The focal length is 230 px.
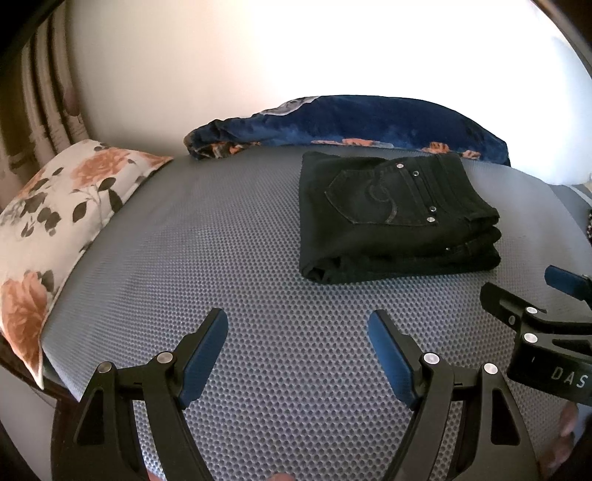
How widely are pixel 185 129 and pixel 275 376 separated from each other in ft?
2.24

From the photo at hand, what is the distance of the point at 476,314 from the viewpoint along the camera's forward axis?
0.16 m

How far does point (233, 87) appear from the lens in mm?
460

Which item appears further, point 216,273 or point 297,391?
point 216,273

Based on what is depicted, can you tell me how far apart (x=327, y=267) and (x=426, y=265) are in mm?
102

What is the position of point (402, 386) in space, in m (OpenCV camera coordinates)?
(0.038, 0.048, 0.066)

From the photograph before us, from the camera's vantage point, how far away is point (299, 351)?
168mm

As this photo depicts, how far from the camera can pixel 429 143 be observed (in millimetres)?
396

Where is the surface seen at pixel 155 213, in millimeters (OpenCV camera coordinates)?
(-250, -68, 348)

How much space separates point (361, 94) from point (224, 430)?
2.039 feet

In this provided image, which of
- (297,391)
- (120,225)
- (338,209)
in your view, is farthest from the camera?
(120,225)

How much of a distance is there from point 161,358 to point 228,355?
0.366 ft

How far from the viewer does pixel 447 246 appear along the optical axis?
0.20 metres

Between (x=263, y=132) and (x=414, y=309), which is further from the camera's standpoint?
(x=263, y=132)

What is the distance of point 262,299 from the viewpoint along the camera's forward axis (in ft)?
0.68

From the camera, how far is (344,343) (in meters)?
0.17

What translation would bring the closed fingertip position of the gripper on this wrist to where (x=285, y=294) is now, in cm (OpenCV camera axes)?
(-1.0, 0.4, 7.9)

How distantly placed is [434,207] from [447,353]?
17.2cm

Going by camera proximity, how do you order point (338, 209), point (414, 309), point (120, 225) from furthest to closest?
point (120, 225)
point (338, 209)
point (414, 309)

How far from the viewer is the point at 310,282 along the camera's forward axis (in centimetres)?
21.7

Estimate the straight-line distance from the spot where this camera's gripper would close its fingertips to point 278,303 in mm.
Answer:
75

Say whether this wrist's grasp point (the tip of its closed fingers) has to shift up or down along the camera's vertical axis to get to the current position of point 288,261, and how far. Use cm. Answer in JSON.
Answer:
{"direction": "up", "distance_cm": 2.5}

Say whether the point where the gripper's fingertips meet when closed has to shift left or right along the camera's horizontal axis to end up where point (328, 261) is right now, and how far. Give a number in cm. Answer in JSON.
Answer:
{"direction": "right", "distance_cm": 2.8}

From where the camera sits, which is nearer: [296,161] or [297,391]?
[297,391]

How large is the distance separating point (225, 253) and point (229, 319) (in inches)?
3.46

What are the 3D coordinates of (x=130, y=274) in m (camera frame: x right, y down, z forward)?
(-0.222, 0.030, 0.247)

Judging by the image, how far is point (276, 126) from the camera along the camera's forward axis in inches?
17.11
